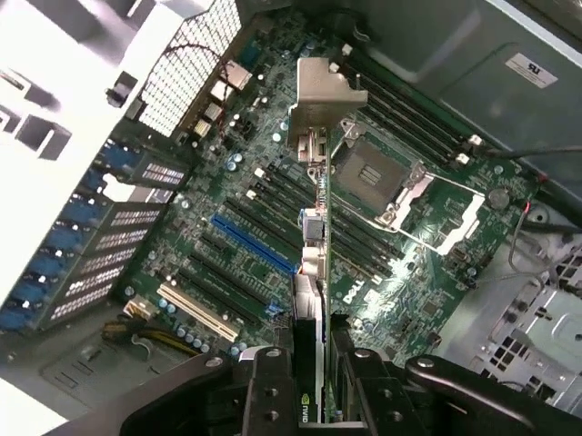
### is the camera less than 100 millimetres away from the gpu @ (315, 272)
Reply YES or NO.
NO

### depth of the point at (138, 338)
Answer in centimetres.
30.4 centimetres

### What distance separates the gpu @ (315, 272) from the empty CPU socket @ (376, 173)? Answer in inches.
8.1 inches

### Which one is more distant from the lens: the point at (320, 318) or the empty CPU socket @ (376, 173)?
the empty CPU socket @ (376, 173)

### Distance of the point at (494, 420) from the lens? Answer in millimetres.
83 millimetres

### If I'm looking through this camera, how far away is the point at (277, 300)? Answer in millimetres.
345 millimetres

